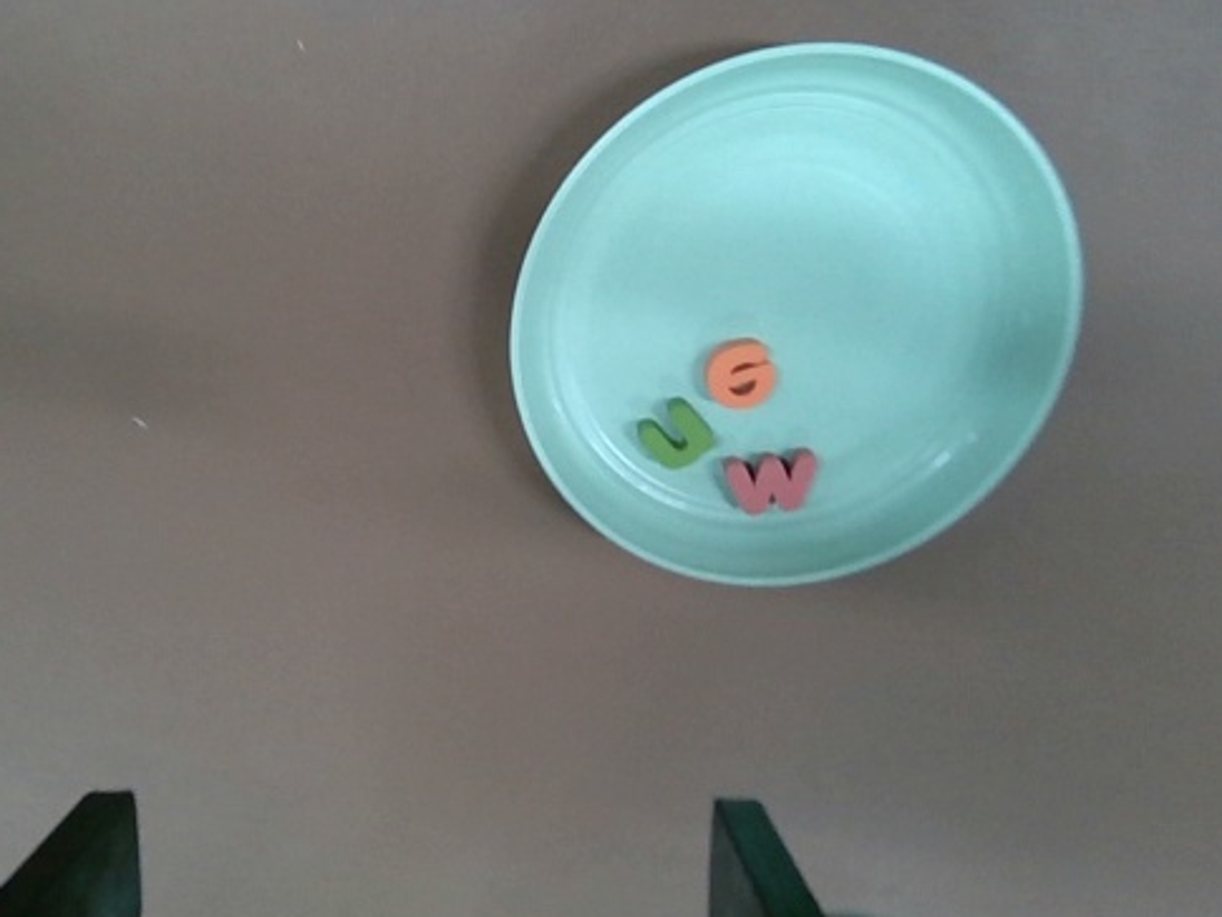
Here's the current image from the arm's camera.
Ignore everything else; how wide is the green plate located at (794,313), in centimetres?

19.8 centimetres

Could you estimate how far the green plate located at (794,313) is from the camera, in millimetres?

360 millimetres

